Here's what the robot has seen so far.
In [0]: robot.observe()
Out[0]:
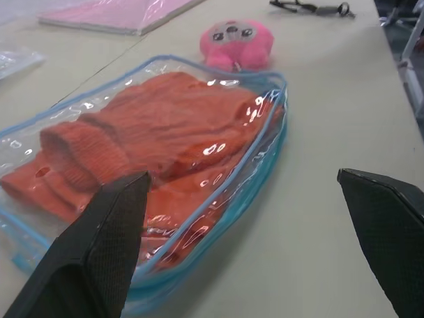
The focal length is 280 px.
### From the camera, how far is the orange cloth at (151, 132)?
~22 centimetres

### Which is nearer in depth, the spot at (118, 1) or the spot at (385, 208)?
the spot at (385, 208)

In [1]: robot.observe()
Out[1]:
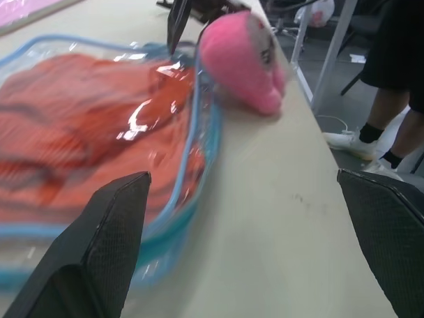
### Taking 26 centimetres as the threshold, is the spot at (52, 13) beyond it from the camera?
yep

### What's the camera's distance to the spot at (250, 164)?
~21 centimetres

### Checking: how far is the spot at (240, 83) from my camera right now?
~23 centimetres

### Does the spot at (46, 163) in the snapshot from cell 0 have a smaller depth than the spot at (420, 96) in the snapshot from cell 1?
yep

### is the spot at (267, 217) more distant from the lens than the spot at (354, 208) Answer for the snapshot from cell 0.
yep

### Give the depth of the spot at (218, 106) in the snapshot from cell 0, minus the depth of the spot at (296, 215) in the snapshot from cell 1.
8 centimetres

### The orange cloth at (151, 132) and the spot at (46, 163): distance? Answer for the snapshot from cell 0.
~8 centimetres

